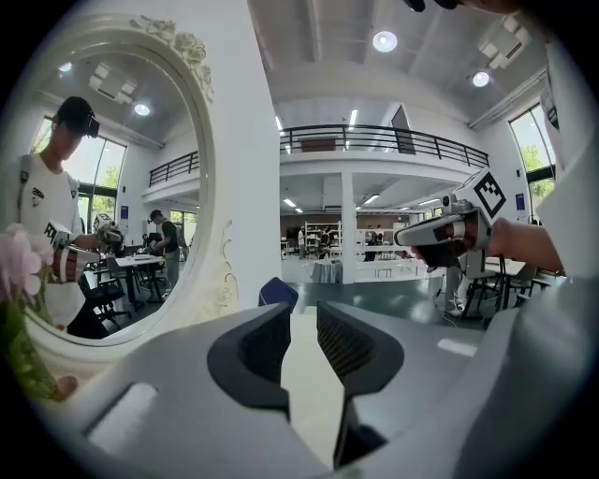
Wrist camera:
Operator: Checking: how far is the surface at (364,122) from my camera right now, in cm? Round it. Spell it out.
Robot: three hundred fifty-seven centimetres
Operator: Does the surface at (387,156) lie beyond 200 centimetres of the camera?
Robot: yep
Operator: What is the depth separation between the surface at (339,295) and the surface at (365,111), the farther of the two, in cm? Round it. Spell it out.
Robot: eighty-six centimetres
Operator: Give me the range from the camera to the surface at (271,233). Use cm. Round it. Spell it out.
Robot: ninety-two centimetres
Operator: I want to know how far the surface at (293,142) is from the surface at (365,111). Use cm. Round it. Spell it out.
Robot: two hundred sixty-seven centimetres
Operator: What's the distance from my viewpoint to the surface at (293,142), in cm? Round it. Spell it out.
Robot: two hundred eighty-one centimetres
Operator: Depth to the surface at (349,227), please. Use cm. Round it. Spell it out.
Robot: two hundred sixty-seven centimetres
